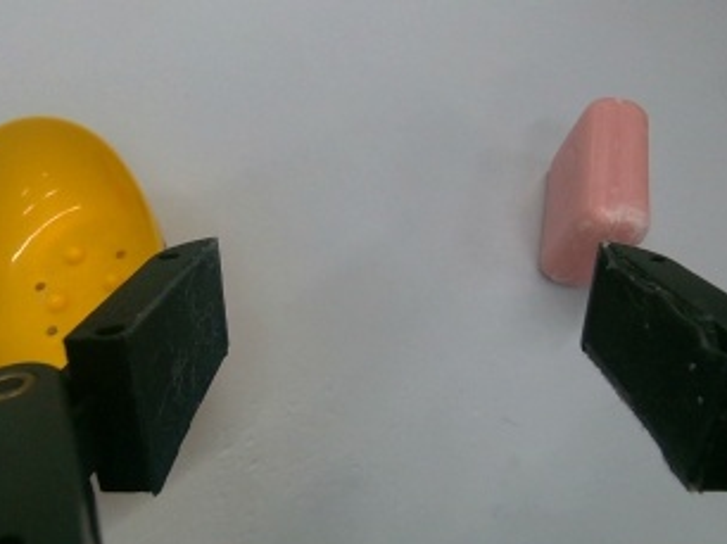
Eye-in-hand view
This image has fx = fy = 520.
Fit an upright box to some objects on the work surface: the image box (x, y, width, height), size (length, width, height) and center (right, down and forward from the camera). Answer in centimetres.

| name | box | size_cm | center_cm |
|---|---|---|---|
| pink soap bar | [539, 97, 110, 188] | [7.4, 3.0, 5.4] | [10.4, -3.4, 24.0] |

